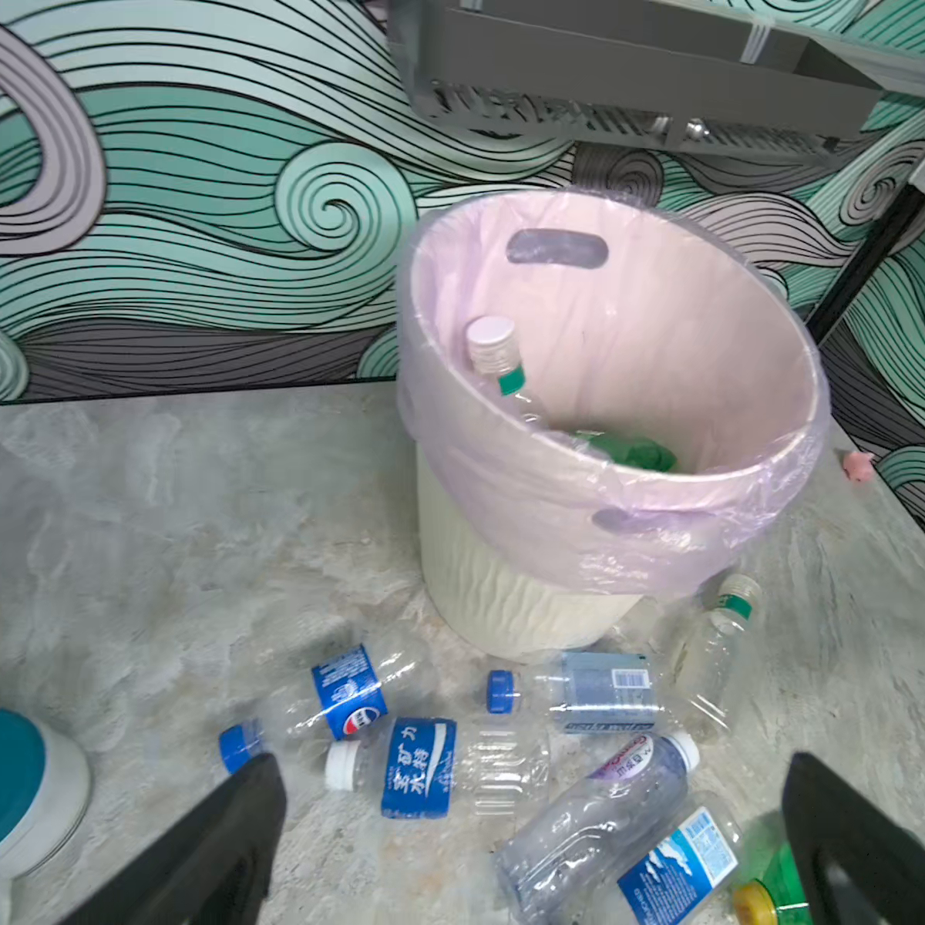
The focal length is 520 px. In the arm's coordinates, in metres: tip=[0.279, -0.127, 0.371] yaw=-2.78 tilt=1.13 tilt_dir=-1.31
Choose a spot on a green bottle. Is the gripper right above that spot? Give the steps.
Green bottle: at (772, 897)
Spot straight below the gripper: (426, 876)
Error right in the picture ≈ 0.257 m
Error up in the picture ≈ -0.015 m
Picture right, in the arm's axes = (cos(yaw), sin(yaw)) = (cos(-2.78), sin(-2.78)) = (-0.935, -0.354)
Picture up, in the arm's axes = (-sin(yaw), cos(yaw)) = (0.354, -0.935)
Move = error right × picture right + error up × picture up = 0.257 × (-0.935, -0.354) + (-0.015) × (0.354, -0.935) = (-0.246, -0.077) m
New position = tip + move = (0.279, -0.127) + (-0.246, -0.077) = (0.033, -0.204) m
Length of the move = √((-0.246)² + (-0.077)²) = 0.258 m
Lined up (within 0.02 m)? 0.258 ≥ 0.02, so no
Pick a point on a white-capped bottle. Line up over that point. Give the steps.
White-capped bottle: at (433, 765)
Spot straight below the gripper: (426, 876)
Error right in the picture ≈ -0.004 m
Error up in the picture ≈ 0.058 m
Picture right, in the arm's axes = (cos(yaw), sin(yaw)) = (cos(-2.78), sin(-2.78)) = (-0.935, -0.354)
Picture up, in the arm's axes = (-sin(yaw), cos(yaw)) = (0.354, -0.935)
Move = error right × picture right + error up × picture up = -0.004 × (-0.935, -0.354) + 0.058 × (0.354, -0.935) = (0.024, -0.053) m
New position = tip + move = (0.279, -0.127) + (0.024, -0.053) = (0.303, -0.180) m
Length of the move = √(0.024² + (-0.053)²) = 0.058 m
Lined up already (within 0.02 m)? 0.058 ≥ 0.02, so no
